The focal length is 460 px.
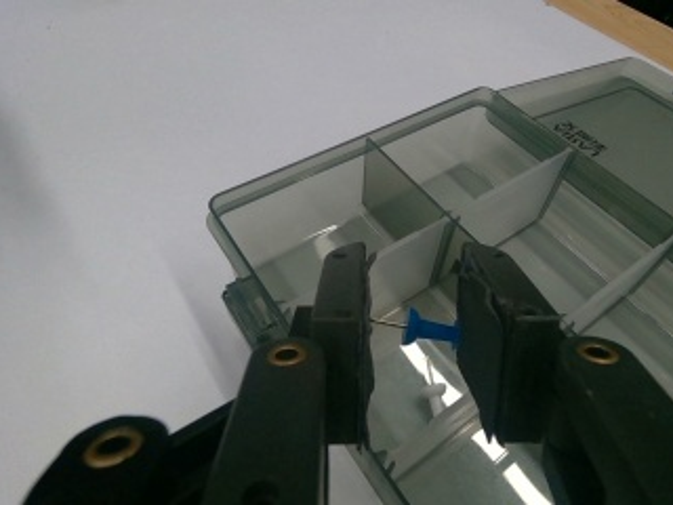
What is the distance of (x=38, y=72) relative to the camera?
272mm

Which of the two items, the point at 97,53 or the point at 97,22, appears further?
the point at 97,22

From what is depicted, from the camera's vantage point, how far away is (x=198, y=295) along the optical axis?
7.15 inches

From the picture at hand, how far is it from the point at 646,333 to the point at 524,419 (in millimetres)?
129

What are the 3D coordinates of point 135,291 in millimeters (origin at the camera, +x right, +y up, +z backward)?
(-78, -15, -184)

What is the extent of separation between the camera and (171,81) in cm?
26.9

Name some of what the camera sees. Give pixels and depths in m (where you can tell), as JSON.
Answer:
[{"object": "blue pushpin", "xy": [432, 329]}, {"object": "white pushpin", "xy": [434, 390], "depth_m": 0.155}, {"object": "box", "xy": [276, 215], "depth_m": 0.172}]

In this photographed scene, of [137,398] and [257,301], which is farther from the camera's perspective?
[137,398]

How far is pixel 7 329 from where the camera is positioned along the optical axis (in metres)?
0.175

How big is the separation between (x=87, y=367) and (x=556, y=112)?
0.253 m

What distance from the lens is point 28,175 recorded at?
223mm

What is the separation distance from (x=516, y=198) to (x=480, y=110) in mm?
51

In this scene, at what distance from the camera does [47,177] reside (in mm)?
222

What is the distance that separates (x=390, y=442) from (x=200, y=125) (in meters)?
0.184

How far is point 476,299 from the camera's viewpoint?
3.23 inches

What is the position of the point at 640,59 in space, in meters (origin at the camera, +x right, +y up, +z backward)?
(0.188, 0.119, -0.266)

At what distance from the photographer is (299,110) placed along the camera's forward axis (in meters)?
0.253

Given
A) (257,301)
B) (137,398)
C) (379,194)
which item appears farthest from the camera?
(379,194)
